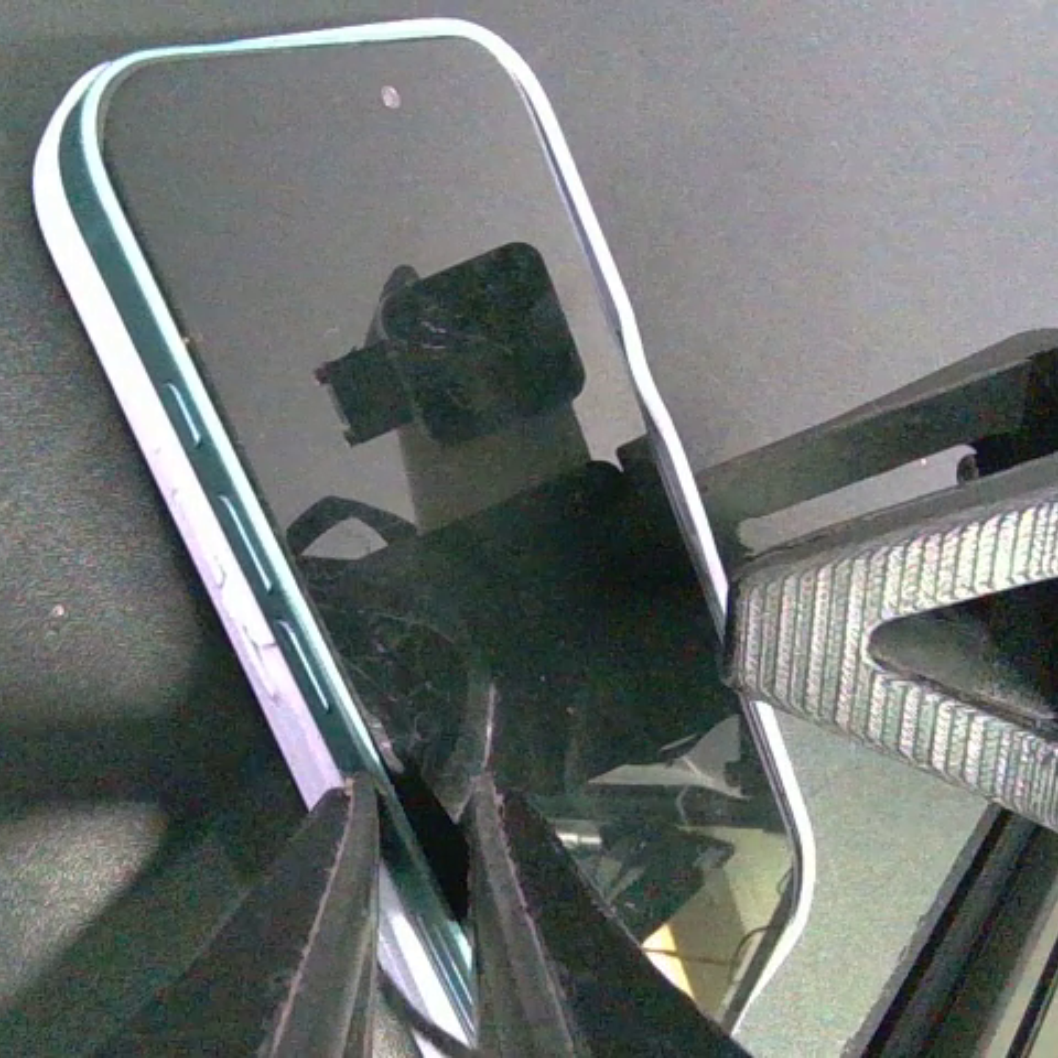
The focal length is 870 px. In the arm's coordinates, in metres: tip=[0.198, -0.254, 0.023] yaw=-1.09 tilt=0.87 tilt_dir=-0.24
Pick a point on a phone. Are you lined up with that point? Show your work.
Phone: pixel (329, 243)
Spot straight below the gripper: (422, 835)
Error right in the picture: about -0.013 m
Error up in the picture: about 0.066 m
Picture right, in the arm's axes = (cos(yaw), sin(yaw)) = (cos(-1.09), sin(-1.09)) = (0.462, -0.887)
Picture up, in the arm's axes = (-sin(yaw), cos(yaw)) = (0.887, 0.462)
Move = error right * picture right + error up * picture up = -0.013 * (0.462, -0.887) + 0.066 * (0.887, 0.462) = (0.053, 0.042) m
Goal = tip + move = (0.198, -0.254) + (0.053, 0.042) = (0.251, -0.212) m
Distance to move = sqrt(0.053^2 + 0.042^2) = 0.068 m
Lined up (within 0.02 m)? 0.068 >= 0.02, so no
